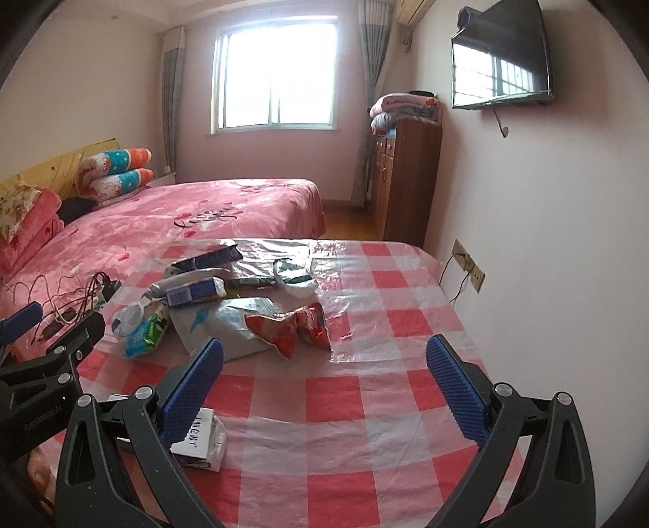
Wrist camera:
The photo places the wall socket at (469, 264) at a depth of 1.02 m.
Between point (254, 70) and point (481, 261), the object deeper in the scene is point (254, 70).
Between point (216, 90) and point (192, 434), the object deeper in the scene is point (216, 90).
